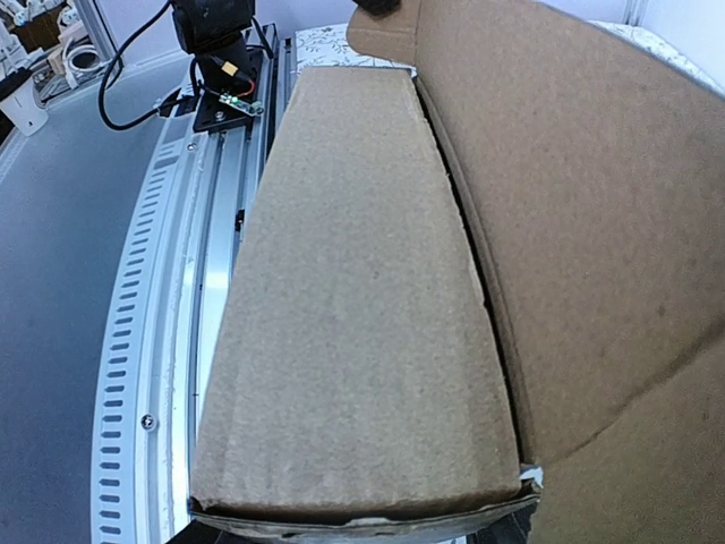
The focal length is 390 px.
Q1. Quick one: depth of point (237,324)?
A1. Roughly 6.6 centimeters.

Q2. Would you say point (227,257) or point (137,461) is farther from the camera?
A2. Point (227,257) lies farther out.

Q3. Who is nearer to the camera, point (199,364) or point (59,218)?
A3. Going with point (199,364).

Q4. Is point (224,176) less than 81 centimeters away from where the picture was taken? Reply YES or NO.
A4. YES

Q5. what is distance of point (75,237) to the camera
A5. Depth: 31.4 centimeters.

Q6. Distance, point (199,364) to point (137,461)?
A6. Best guess: 8.0 centimeters.

